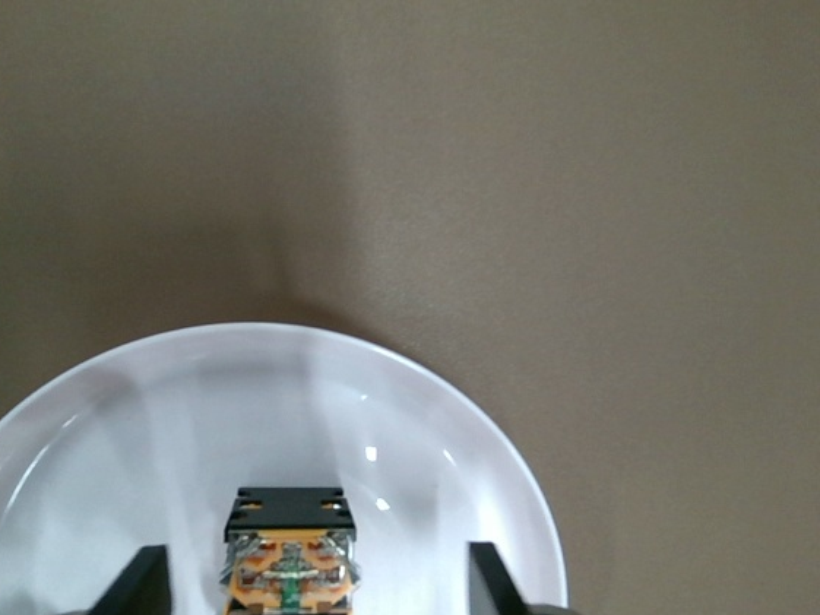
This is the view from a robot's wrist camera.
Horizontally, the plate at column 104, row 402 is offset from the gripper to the left.
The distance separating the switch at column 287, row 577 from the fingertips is 0.019 m.
